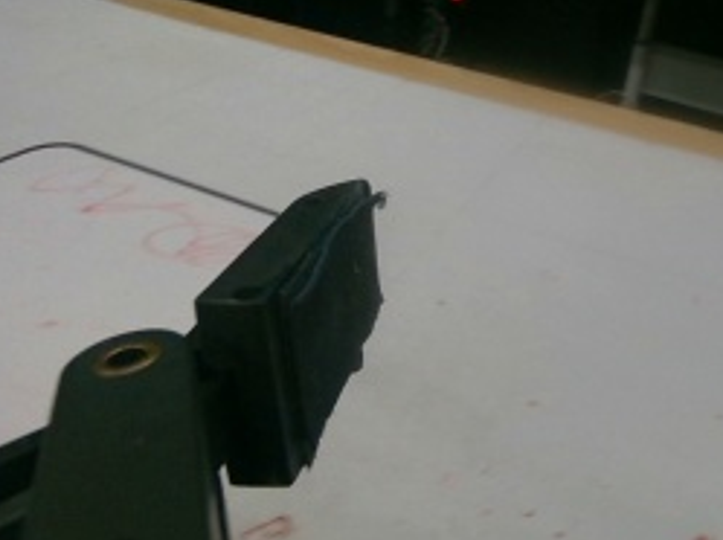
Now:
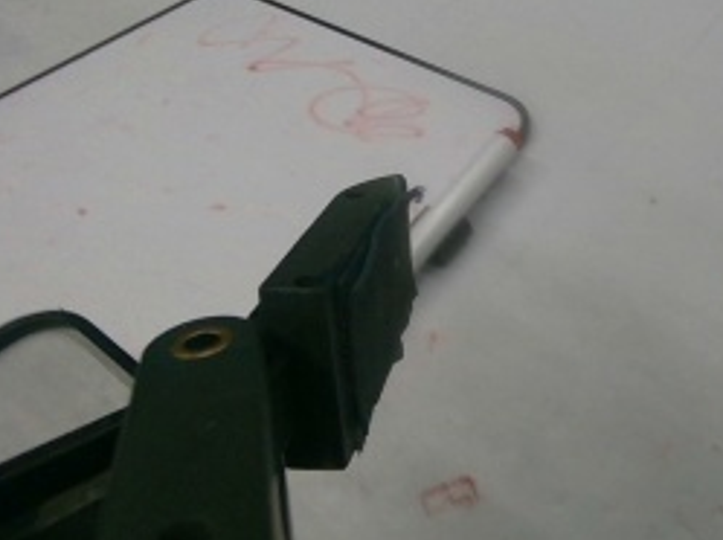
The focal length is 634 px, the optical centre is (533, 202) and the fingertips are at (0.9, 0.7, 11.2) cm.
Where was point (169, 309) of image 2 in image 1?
out of view
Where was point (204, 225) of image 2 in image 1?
[33, 339]
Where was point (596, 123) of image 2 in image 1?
[399, 248]
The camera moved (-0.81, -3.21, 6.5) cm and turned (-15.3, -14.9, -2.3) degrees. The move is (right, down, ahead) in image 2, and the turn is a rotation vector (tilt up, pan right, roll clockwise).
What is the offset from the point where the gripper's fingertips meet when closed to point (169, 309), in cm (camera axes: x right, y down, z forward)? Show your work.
Match in image 1: out of view, so can't triangulate
Depth ≈ 19.3 cm
Right of the camera = (x - centre x) · depth / focal length = (169 - 533) · 19.3 / 634 = -11.1 cm
Down from the camera = (y - centre y) · depth / focal length = (309 - 202) · 19.3 / 634 = 3.3 cm
From the fingertips = (right, down, depth) - fingertips = (-11.1, 3.3, 19.3) - (0.9, 0.7, 11.2) = (-12.0, 2.6, 8.1) cm
Between the fingers? no
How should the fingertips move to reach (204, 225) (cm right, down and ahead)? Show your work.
Match in image 1: (33, 339)
Lens distortion: small
With the camera's turn undone = (33, 339) rotated by (15.3, 14.9, 2.3) degrees = (264, 146)
Parallax in y = 146 - 225 = -79 px
Pixels from centre = 146 - 202 = -56 px
Depth = (focal length · move down - pixels from centre · move ahead) / parallax = (634 · (-3.21) - (-56) · 6.5) / (-79) = (-2035.14 - (-364)) / (-79) = -1671.14 / (-79) = 21.2 cm
Right of the camera = (x - centre x) · depth / focal length = (204 - 533) · 21.2 / 634 = -11.0 cm
Down from the camera = (y - centre y) · depth / focal length = (225 - 202) · 21.2 / 634 = 0.8 cm
From the fingertips = (right, down, depth) - fingertips = (-11.0, 0.8, 21.2) - (0.9, 0.7, 11.2) = (-11.9, 0.1, 10.0) cm
Between the fingers? no
